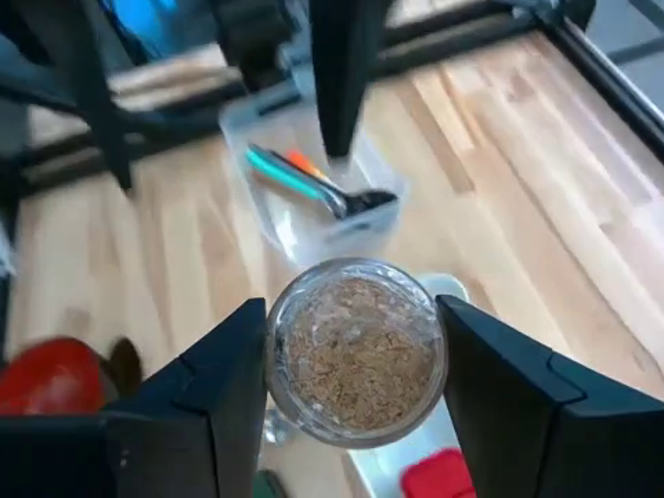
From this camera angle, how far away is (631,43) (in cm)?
167.7

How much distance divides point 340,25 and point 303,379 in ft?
0.41

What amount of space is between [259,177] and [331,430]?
47.3cm

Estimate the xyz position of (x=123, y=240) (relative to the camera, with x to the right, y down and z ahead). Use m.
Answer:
(-0.246, -0.011, 0.522)

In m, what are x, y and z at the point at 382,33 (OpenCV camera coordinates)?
(0.017, -0.074, 0.155)

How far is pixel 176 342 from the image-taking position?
0.45m

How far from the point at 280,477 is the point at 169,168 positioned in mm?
390

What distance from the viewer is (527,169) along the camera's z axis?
49.3 cm

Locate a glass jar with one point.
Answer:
[353,352]

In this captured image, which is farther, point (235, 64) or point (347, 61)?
point (235, 64)

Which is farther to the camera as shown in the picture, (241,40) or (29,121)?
(29,121)

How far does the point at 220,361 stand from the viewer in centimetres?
7.3

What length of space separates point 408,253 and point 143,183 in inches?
13.56

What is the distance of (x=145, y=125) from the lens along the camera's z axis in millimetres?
539

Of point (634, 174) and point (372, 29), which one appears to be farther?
point (634, 174)

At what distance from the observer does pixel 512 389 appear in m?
0.07

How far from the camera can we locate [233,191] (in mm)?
535

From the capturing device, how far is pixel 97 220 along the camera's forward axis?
54.2 centimetres
